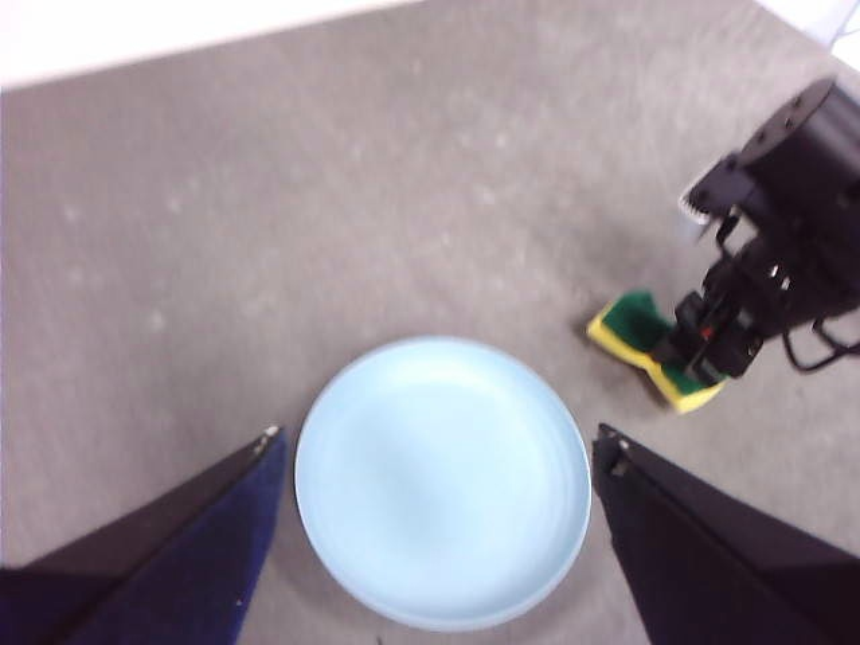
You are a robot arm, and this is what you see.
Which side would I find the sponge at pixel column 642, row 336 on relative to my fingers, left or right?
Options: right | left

right

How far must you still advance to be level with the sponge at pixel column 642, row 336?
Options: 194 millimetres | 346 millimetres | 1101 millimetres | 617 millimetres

346 millimetres

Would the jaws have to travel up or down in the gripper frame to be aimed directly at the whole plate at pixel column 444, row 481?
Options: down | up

down

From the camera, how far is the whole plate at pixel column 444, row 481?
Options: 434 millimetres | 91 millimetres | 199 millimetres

434 millimetres

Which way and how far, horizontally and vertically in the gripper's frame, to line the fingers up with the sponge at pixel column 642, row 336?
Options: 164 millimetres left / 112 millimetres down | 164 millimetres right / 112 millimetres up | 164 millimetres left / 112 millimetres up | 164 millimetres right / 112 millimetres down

164 millimetres right / 112 millimetres down

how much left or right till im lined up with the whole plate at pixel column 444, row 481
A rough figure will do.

3 millimetres right

